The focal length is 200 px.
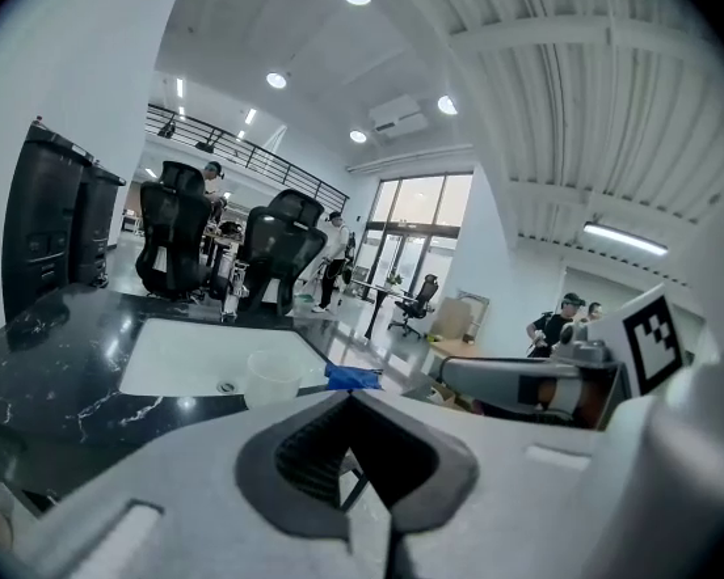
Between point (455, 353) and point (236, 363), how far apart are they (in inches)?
62.36

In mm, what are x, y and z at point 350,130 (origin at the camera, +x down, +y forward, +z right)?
(-4875, 5136, -279)

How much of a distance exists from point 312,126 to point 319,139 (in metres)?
0.52

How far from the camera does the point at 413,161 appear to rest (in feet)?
17.61

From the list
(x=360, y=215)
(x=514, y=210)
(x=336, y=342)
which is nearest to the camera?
(x=336, y=342)

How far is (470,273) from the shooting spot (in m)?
4.15

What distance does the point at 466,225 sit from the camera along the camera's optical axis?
14.243 feet

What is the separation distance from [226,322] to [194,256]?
36.38 inches

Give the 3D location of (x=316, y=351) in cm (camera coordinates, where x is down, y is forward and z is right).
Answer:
(18.2, 54.9, -13.1)

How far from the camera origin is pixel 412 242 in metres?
5.58

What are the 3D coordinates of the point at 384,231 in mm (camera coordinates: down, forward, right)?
(-1846, 6127, 730)

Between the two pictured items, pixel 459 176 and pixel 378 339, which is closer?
pixel 378 339

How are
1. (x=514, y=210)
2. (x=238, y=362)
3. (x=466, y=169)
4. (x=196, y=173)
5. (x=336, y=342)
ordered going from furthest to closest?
(x=466, y=169) > (x=514, y=210) > (x=196, y=173) > (x=336, y=342) > (x=238, y=362)

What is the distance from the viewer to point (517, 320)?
339.7cm

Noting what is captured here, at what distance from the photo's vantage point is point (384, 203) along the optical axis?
6318 millimetres

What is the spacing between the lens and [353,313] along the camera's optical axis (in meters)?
4.21

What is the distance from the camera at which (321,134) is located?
17.240ft

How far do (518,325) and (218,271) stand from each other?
4.71 metres

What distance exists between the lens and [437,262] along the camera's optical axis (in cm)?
507.1

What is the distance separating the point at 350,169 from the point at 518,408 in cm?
744.4

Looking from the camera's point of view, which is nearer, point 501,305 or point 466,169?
point 501,305

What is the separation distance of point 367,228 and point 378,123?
328.7 cm
